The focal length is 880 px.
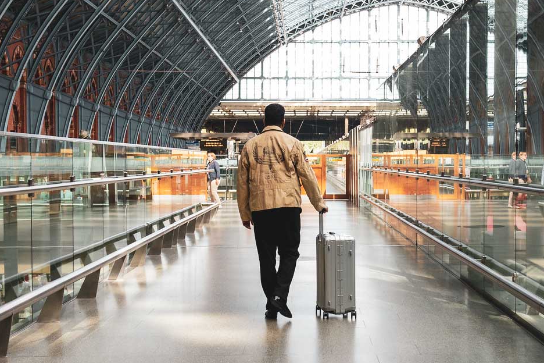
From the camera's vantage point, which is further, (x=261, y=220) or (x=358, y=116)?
(x=358, y=116)

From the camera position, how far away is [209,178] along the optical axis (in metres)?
28.1

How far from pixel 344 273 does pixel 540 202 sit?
180 centimetres

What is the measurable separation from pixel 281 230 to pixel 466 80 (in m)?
3.54

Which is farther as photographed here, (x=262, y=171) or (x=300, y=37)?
(x=300, y=37)

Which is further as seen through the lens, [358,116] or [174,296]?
[358,116]

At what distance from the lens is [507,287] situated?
6.60m

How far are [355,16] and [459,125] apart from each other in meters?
61.8

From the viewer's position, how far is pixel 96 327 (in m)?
6.76

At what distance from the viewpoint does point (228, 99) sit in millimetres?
71279

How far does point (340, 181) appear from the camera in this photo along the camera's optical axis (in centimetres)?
3239

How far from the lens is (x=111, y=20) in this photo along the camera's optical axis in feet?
109

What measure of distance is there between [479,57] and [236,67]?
55.9m

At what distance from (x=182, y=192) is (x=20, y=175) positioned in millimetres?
8804

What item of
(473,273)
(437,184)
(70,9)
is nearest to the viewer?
(473,273)

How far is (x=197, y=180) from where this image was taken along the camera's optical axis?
18.0 m

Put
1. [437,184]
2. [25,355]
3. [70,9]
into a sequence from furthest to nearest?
[70,9], [437,184], [25,355]

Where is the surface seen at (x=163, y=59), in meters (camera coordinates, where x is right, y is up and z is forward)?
(-5.46, 6.11, 45.01)

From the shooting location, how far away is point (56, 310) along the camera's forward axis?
7.06 meters

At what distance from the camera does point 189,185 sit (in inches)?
634

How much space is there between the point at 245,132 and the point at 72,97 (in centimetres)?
4033

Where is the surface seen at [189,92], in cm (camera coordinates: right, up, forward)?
(-562, 602, 6072)

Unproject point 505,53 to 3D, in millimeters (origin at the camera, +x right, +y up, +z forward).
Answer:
(2041, 1117, 7647)
